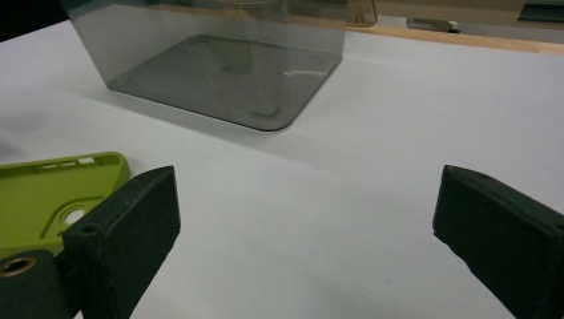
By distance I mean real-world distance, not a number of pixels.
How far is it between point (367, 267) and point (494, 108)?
193 mm

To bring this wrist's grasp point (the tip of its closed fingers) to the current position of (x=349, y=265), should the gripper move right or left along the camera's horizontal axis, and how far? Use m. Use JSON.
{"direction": "right", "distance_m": 0.027}

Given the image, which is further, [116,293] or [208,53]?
[208,53]

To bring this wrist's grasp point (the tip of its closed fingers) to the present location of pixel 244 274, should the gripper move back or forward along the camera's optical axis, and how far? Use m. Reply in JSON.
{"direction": "forward", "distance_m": 0.038}

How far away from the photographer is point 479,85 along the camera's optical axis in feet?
0.884

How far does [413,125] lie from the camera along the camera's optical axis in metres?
0.233

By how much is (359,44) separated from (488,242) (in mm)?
328

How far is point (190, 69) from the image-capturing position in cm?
22.9

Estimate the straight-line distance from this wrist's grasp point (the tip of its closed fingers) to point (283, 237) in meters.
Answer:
0.064

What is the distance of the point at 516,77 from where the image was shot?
0.904 ft

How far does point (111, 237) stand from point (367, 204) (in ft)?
0.487

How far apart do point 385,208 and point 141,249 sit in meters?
0.143

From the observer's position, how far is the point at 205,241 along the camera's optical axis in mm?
166

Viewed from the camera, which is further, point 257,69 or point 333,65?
point 333,65

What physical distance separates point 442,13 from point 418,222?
1.357m

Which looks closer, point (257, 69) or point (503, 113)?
point (257, 69)

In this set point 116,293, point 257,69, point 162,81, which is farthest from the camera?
point 162,81

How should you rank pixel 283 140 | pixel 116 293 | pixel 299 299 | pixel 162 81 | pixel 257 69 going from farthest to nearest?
pixel 162 81, pixel 283 140, pixel 257 69, pixel 299 299, pixel 116 293

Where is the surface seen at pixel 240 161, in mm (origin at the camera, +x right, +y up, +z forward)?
(-30, -1, 214)

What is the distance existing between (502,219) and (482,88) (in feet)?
0.821

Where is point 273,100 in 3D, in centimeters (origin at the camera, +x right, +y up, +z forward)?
(-0.5, 4.5, 21.6)

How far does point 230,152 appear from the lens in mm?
223

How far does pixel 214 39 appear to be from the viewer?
199 millimetres

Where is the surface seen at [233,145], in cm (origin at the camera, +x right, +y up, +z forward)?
(-3.7, 1.1, 22.9)

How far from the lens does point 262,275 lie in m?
0.149

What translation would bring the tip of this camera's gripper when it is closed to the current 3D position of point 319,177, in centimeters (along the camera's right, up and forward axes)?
(1.8, -0.4, 8.5)

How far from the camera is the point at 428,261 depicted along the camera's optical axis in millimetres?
149
